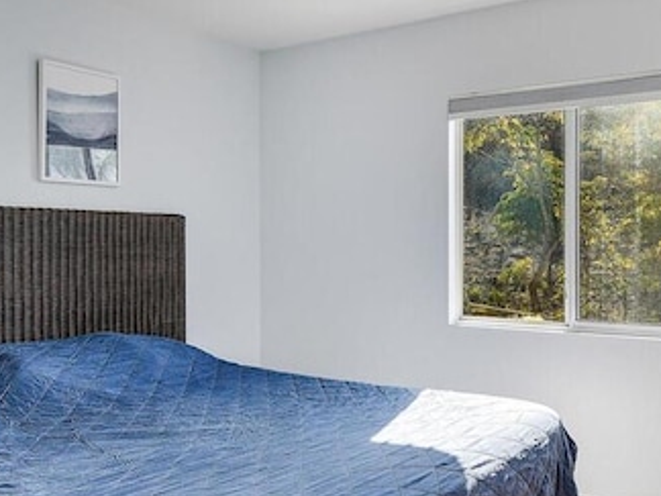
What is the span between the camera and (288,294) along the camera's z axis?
4.61m

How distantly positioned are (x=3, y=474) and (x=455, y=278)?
8.39 ft

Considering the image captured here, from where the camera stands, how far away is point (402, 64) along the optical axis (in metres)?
4.17

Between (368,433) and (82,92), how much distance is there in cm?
216

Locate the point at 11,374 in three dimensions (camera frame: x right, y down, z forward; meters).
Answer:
(-1.16, 0.46, 2.84)

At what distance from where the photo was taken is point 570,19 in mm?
3615

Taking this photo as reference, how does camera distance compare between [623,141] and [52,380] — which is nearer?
[52,380]

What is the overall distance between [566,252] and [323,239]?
4.53 ft

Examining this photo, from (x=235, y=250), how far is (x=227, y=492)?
271 centimetres

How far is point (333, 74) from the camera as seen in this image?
14.5 ft

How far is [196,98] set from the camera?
4.30m

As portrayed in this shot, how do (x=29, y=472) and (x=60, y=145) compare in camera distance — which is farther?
(x=60, y=145)

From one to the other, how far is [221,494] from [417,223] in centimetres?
243

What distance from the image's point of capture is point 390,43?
13.8ft

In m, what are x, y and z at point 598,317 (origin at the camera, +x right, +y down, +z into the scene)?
(1.26, 0.32, 3.65)

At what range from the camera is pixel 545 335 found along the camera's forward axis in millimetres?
3715

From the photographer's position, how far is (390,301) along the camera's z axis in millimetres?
4216

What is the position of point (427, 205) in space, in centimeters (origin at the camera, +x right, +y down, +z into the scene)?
(51, -23, 409)

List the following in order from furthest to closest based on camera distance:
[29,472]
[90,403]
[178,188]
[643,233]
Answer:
[178,188], [643,233], [90,403], [29,472]

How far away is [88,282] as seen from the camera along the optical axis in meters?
3.60

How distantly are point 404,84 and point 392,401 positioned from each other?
6.22 ft

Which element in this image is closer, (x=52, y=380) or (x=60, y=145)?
(x=52, y=380)

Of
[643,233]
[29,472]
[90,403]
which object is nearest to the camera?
[29,472]
